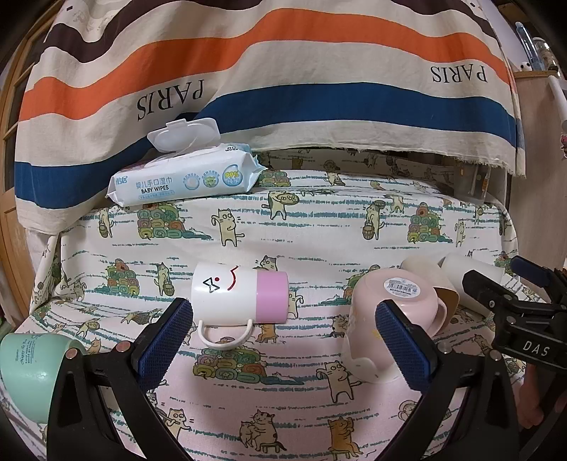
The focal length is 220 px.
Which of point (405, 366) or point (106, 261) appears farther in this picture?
point (106, 261)

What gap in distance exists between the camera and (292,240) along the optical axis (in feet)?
0.913

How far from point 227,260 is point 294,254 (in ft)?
0.295

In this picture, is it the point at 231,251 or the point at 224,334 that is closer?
the point at 224,334

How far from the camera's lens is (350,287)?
30.7 cm

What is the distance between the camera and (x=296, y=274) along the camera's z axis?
11.70 inches

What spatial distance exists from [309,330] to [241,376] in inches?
3.95

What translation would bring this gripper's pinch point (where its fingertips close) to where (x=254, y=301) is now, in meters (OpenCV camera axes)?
(-0.029, 0.034, 0.092)

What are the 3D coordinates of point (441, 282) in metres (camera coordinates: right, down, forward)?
(0.188, 0.054, 0.204)

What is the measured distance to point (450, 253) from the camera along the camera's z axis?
0.914 ft

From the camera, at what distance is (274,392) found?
160 mm

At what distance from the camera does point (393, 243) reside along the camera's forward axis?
291 millimetres

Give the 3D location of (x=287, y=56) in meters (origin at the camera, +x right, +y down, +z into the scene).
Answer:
(0.007, -0.262, 0.237)

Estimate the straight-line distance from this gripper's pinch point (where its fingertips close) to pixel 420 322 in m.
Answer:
0.115

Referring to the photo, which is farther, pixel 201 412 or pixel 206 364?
pixel 206 364

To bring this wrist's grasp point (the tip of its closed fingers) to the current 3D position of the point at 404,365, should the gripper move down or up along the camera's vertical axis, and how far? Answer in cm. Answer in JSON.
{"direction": "down", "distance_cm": 1.9}

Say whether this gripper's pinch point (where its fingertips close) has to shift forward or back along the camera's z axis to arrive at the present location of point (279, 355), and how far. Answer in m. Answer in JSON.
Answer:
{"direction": "forward", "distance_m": 0.075}

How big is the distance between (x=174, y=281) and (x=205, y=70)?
32.5 centimetres

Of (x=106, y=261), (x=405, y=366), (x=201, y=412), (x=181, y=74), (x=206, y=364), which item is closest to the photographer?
(x=405, y=366)

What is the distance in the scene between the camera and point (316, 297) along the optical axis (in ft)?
0.991

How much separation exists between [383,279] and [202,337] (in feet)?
0.618

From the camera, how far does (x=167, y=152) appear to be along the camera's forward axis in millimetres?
273

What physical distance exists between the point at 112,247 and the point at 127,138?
0.165 meters

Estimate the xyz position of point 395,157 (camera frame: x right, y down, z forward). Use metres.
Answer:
(0.251, -0.177, 0.415)

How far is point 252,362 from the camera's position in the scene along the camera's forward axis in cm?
19.4

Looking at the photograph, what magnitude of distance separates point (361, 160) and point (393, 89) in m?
0.176

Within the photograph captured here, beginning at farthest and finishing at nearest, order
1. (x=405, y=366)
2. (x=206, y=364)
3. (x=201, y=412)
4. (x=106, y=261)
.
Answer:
(x=106, y=261) → (x=206, y=364) → (x=201, y=412) → (x=405, y=366)
